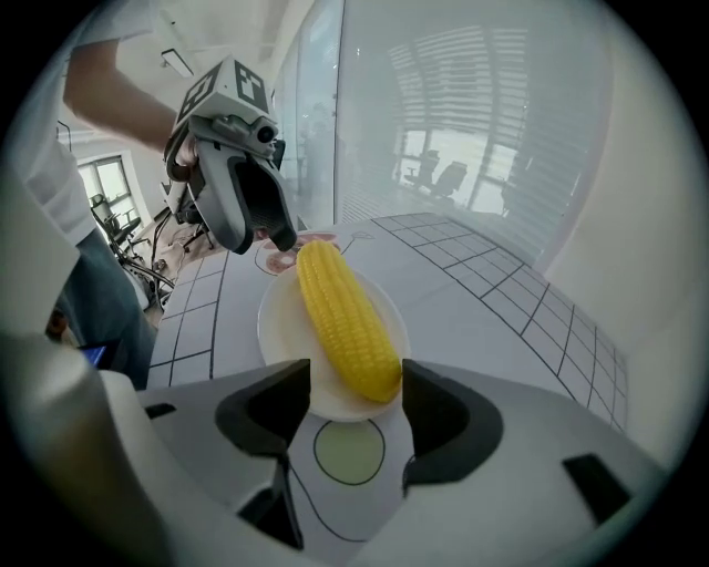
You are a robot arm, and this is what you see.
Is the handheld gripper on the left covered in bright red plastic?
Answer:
No, it's grey and black.
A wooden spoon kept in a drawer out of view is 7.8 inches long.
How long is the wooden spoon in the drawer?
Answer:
The wooden spoon is 7.8 inches long.
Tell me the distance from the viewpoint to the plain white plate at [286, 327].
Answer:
14.4 cm
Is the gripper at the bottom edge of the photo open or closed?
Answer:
The gripper is open, with a gap between its two black fingers.
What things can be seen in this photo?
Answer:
In view are an ear of corn on a dish, a table with a printed cover, a person holding a gripper with square markers, a glass wall, and office chairs.
